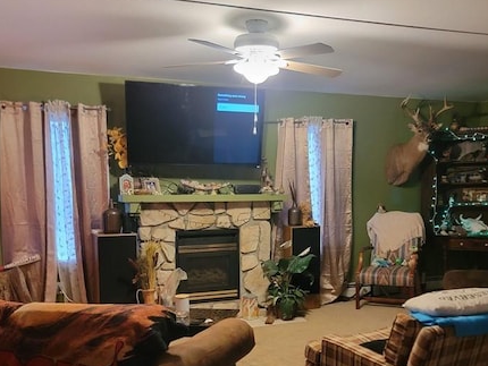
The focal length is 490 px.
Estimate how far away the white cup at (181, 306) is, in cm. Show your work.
Edge pixels: (182, 294), (183, 321)
Real span ≈ 23.6 cm
Span in the image = √((183 − 182)² + (321 − 294)²) = 27 px
Distance from the camera = focal length × real span ÷ span in the image = 490 × 23.6 ÷ 27 = 428.3 cm
